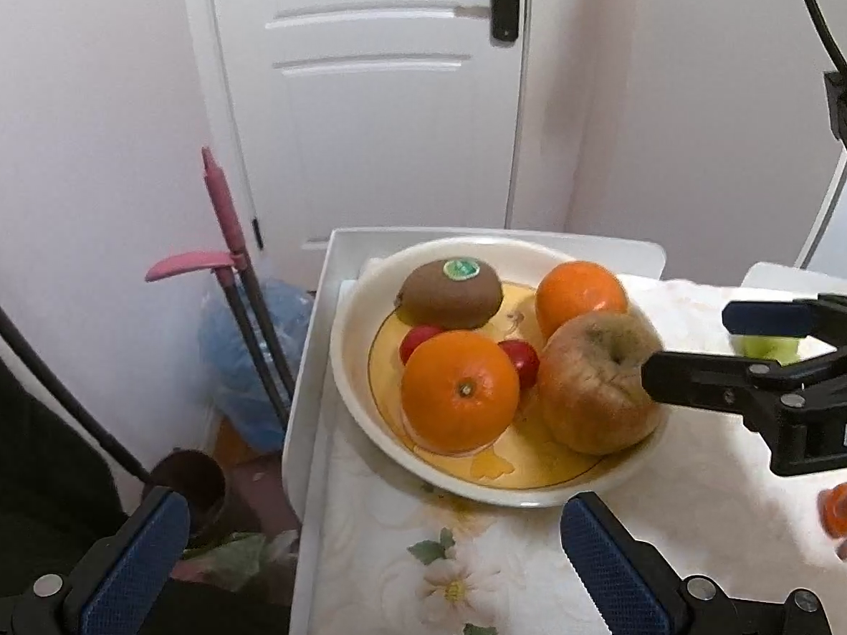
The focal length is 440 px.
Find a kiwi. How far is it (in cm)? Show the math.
Location: (450, 294)
Edge pixels: (397, 293), (503, 293)
Size in the image = 503 - 397 = 106 px
Physical size ≈ 6.5 cm
Distance from the camera = focal length · physical size / size in the image = 440 · 6.5 / 106 = 27.0 cm
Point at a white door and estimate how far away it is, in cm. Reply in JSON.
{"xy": [380, 72], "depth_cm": 89.2}
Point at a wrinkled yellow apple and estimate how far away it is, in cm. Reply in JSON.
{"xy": [599, 383], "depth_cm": 17.2}
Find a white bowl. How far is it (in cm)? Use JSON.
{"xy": [352, 387], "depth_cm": 21.4}
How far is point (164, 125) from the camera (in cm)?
76.0
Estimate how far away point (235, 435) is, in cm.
108.1
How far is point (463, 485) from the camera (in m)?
0.177
